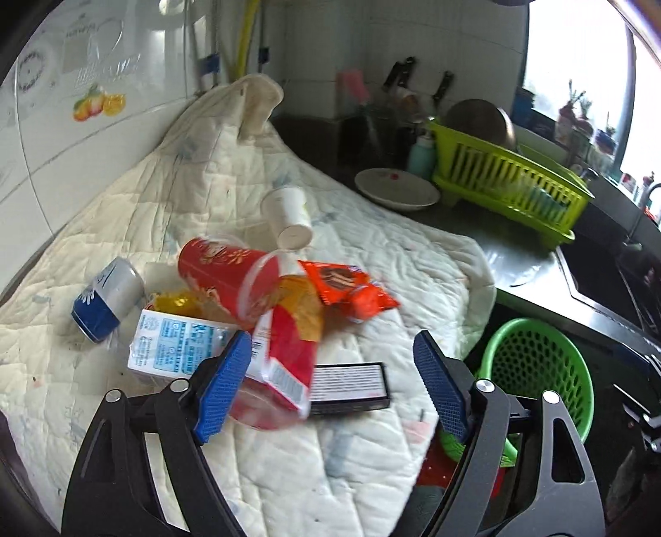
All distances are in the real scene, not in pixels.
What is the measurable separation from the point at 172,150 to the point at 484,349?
64.4 cm

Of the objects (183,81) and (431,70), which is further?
(431,70)

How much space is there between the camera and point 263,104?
1.122ft

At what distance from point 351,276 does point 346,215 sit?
173 mm

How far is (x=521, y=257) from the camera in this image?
41.5 centimetres

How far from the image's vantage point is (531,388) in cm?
36.5

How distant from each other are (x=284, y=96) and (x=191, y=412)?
752mm

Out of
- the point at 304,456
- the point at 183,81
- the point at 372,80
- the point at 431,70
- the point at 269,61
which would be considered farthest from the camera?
the point at 372,80

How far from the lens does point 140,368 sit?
0.506ft

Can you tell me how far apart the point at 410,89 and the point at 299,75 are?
0.347 m

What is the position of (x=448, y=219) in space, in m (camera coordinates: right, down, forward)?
(0.239, -0.099, 0.483)

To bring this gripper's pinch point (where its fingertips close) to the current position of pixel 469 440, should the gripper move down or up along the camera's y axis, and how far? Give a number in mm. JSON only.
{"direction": "down", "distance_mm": 18}

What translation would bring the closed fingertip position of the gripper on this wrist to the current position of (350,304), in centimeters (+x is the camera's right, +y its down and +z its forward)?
(1.8, 0.1, 10.9)

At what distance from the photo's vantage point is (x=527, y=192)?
1.343 feet

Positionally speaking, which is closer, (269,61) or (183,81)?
(183,81)

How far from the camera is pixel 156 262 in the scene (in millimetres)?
321

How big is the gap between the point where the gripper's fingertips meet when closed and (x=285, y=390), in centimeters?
4.9

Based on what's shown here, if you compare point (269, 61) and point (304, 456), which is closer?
point (304, 456)

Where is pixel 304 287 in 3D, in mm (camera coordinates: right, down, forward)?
(-26, 19, 234)

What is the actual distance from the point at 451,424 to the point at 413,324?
224 millimetres

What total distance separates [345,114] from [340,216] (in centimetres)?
37.8

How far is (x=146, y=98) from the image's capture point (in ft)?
0.888

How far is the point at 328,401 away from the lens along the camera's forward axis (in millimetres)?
194

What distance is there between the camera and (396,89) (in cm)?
63.6

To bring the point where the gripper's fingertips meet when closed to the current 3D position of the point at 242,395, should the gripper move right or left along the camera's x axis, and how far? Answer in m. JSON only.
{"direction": "left", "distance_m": 0.055}

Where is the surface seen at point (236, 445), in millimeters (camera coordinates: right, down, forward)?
(-85, 159, 174)

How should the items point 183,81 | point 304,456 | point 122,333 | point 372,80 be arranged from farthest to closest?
point 372,80, point 183,81, point 122,333, point 304,456
